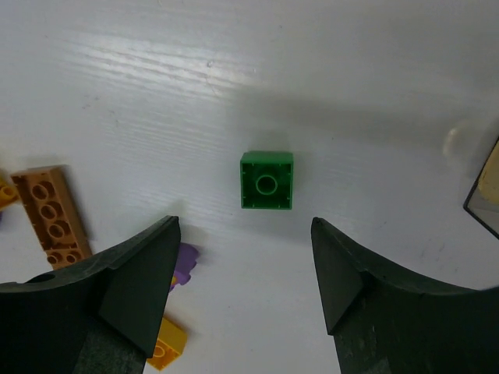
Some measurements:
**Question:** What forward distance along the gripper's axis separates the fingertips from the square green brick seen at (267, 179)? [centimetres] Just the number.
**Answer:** 4.5

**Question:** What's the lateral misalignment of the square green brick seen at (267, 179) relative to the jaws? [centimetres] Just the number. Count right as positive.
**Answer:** 1.2

